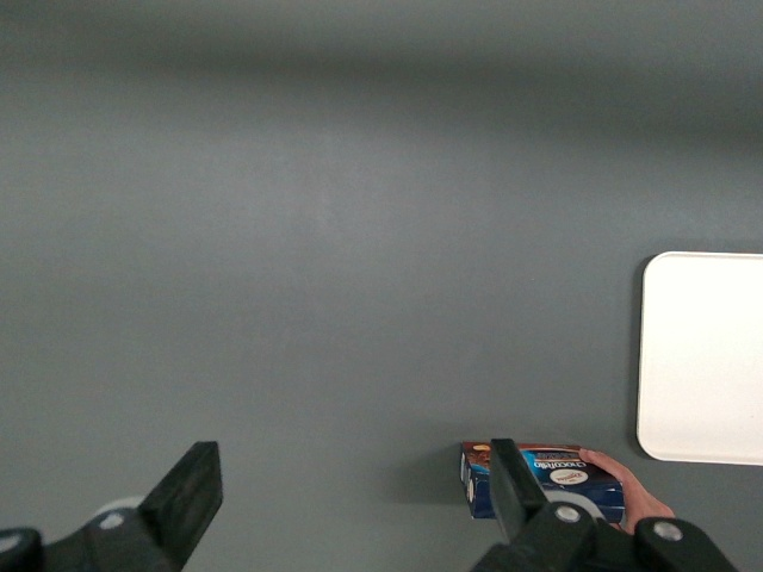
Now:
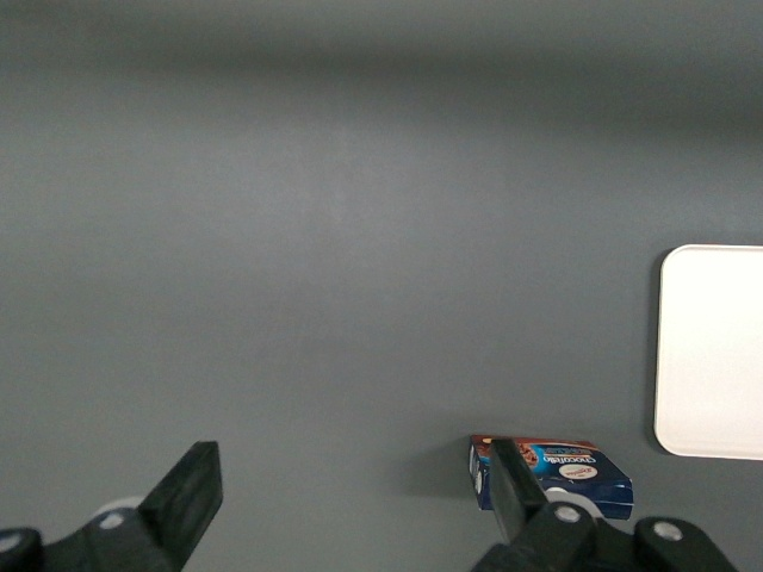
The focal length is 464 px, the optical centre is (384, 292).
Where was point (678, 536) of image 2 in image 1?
on the gripper
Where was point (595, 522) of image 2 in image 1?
on the gripper
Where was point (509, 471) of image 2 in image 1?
on the gripper
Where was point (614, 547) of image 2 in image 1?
on the gripper
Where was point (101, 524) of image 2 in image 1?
on the gripper
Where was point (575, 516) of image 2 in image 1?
on the gripper
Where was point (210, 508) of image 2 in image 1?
on the gripper
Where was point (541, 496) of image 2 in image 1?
on the gripper
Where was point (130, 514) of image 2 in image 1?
on the gripper
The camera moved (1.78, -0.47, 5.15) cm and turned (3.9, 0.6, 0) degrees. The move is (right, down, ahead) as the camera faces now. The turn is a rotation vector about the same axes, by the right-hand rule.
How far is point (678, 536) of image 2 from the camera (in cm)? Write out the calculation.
In image 1: it moves with the camera, so can't triangulate
Depth ~ 9.1 cm
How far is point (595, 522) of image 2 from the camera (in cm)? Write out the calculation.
In image 1: it moves with the camera, so can't triangulate
Depth ~ 10.1 cm
